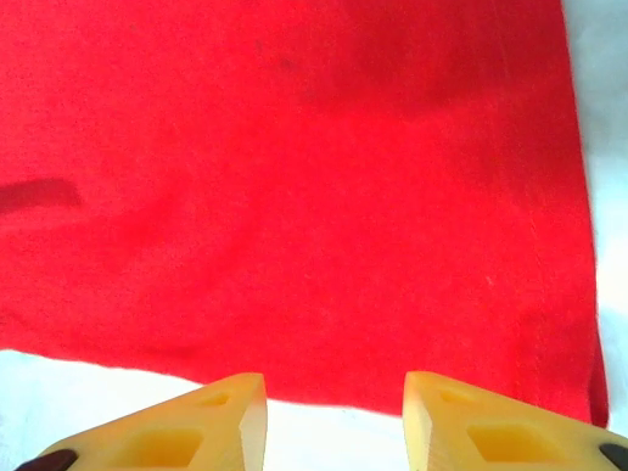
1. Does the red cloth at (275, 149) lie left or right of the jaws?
Left
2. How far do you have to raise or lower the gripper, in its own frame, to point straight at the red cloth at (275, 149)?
Up 2.5 cm
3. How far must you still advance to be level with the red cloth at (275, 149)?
7.8 cm
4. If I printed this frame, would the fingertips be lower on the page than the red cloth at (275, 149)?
Yes
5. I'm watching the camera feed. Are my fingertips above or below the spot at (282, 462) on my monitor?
Above
